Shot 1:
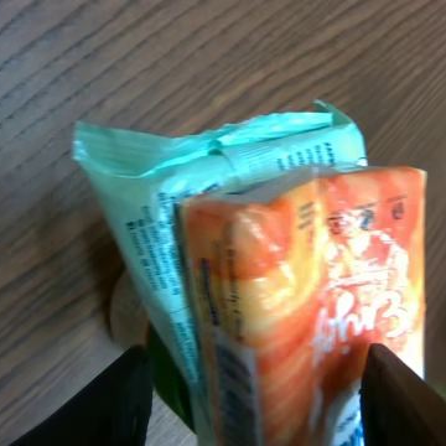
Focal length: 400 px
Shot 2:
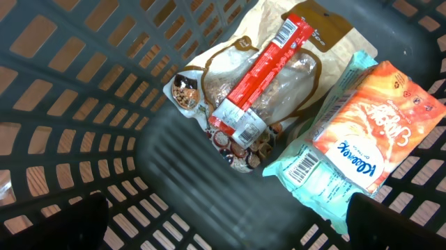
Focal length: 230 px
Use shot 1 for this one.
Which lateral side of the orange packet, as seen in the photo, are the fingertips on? left
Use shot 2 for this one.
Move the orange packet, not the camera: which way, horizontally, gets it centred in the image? left
